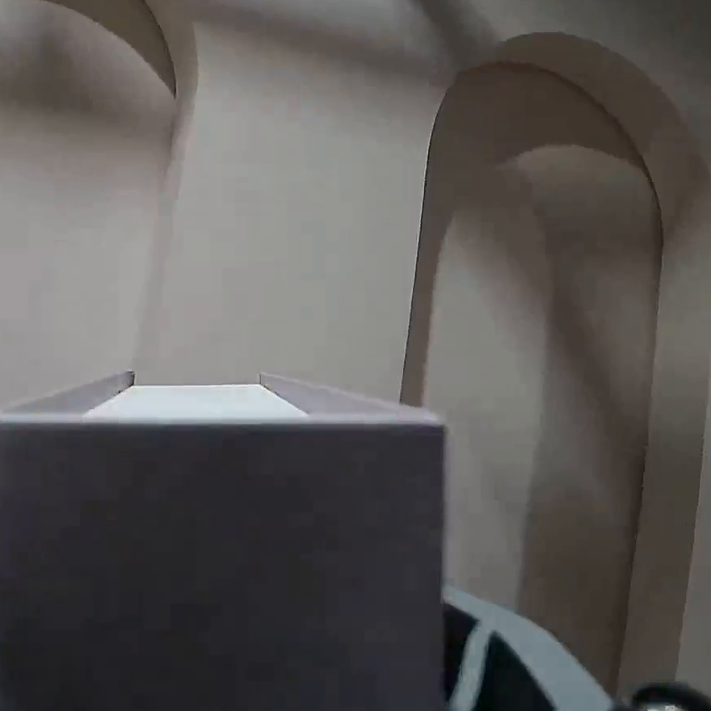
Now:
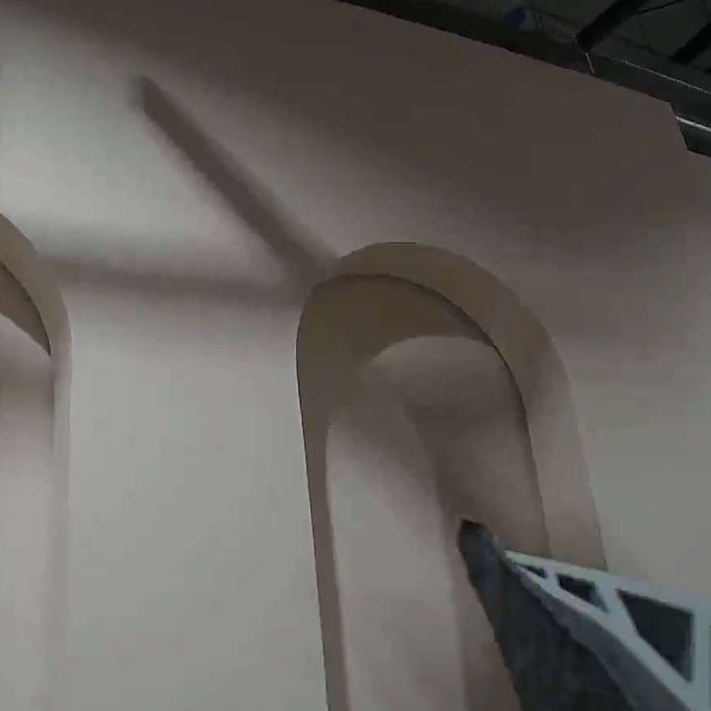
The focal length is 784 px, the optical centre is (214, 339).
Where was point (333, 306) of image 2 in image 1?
[482, 94]
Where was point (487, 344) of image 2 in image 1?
[640, 168]
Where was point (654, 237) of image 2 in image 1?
out of view
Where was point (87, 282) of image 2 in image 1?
[223, 24]
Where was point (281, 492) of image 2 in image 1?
[386, 276]
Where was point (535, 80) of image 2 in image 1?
out of view
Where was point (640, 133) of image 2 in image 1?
out of view
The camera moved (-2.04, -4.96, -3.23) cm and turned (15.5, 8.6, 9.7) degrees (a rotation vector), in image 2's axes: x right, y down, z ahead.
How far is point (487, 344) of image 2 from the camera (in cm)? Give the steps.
In image 1: (640, 168)
Lens distortion: too large to triangulate
Depth ≈ 219.8 cm
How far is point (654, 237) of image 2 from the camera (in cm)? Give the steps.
In image 1: out of view, so can't triangulate
Depth ≈ 236.6 cm
